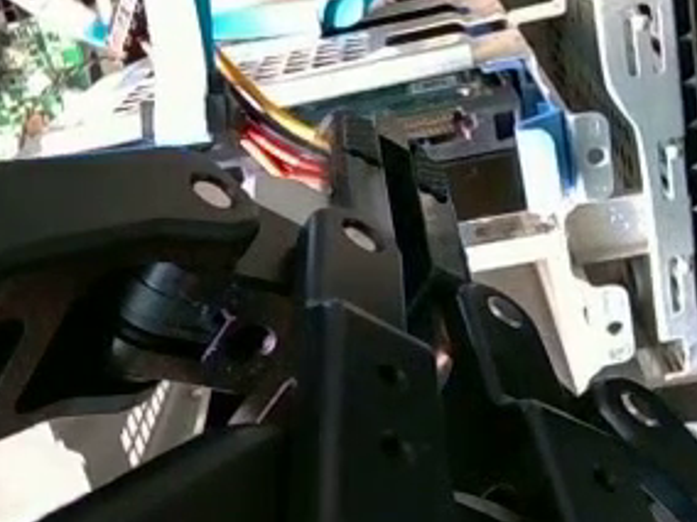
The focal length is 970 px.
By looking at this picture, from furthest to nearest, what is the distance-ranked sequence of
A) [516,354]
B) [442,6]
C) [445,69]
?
1. [442,6]
2. [445,69]
3. [516,354]

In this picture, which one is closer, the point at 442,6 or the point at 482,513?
the point at 482,513

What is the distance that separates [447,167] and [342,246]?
0.07m

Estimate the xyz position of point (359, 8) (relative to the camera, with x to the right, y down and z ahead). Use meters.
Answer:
(0.002, -0.061, 0.234)

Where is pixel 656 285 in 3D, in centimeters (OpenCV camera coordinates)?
(5.6, 0.4, 18.0)

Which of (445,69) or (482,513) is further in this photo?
(445,69)

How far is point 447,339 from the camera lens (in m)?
0.13

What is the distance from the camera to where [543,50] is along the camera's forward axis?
8.95 inches

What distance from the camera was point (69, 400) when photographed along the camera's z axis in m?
0.11

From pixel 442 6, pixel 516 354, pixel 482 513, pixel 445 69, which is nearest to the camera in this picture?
pixel 482 513

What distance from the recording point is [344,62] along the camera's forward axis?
0.20m

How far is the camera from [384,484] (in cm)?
8.2

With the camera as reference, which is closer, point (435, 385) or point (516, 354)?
point (435, 385)

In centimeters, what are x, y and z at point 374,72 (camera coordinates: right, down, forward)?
(0.5, -3.7, 19.0)

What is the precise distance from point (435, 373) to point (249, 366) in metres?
0.03

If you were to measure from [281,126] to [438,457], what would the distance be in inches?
4.32

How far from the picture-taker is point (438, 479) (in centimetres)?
8.7

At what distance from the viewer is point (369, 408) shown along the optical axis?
0.09m

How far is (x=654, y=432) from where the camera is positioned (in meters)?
0.12

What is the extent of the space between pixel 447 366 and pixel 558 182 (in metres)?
0.06

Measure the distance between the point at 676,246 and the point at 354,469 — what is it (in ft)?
0.36

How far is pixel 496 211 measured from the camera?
189mm

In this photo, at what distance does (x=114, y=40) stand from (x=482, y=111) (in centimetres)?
12.6
